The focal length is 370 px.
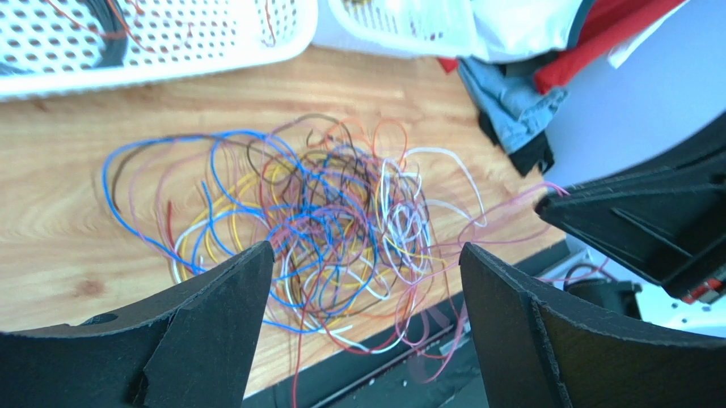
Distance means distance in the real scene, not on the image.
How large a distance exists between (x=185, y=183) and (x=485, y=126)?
51.6 centimetres

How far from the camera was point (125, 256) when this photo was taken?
27.4 cm

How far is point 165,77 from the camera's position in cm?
25.3

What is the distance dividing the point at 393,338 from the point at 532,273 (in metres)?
0.354

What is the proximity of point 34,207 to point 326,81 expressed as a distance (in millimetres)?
316

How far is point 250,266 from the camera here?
0.121 m

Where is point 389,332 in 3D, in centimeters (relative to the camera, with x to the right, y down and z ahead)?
(2.4, 13.7, 40.3)

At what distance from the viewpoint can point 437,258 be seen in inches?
19.04

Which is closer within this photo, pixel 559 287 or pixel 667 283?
pixel 667 283

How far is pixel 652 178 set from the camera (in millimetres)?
198

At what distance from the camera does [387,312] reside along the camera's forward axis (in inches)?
15.99

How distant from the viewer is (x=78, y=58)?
11.29 inches

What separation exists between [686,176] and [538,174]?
1.919ft

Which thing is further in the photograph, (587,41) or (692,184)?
(587,41)

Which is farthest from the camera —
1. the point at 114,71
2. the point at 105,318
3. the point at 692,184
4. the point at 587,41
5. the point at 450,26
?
the point at 587,41

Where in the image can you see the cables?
(332, 221)

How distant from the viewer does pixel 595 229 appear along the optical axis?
0.209 metres

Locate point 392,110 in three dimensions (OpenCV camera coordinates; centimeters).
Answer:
(3.4, -13.8, 52.1)
